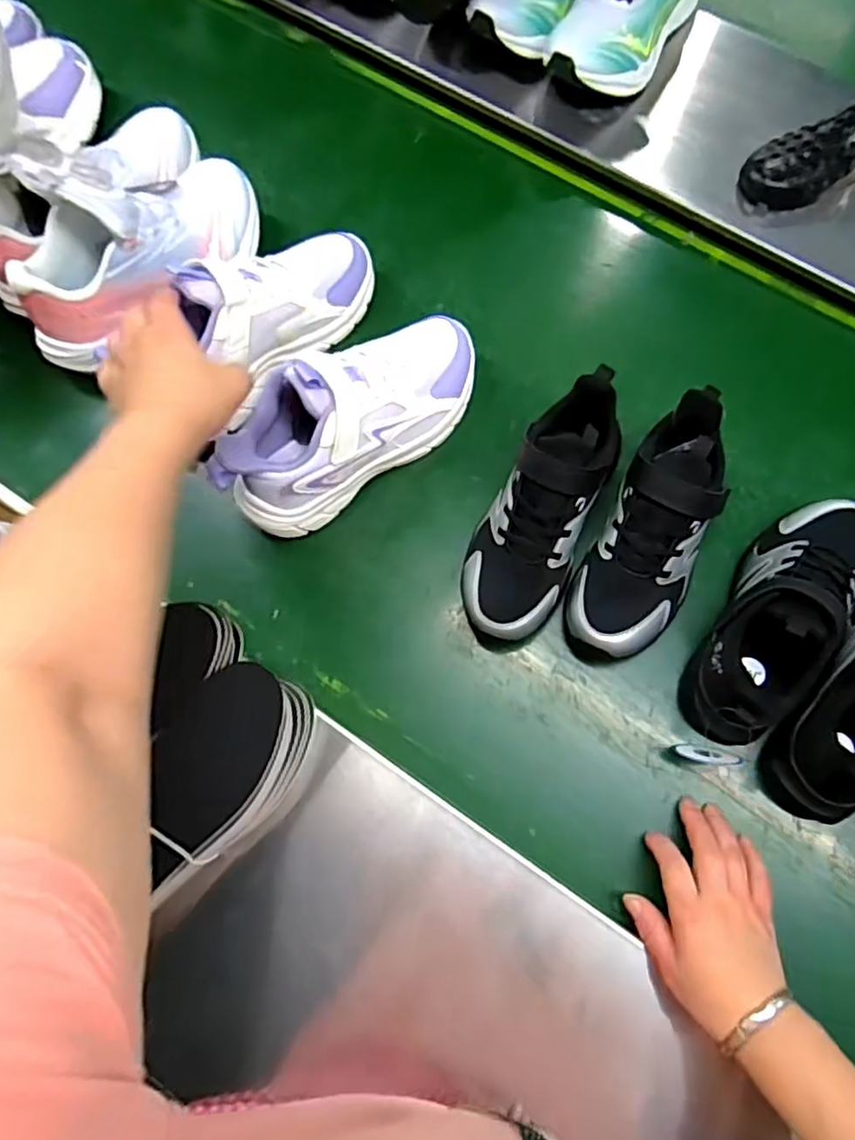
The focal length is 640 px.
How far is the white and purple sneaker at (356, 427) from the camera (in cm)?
50.9
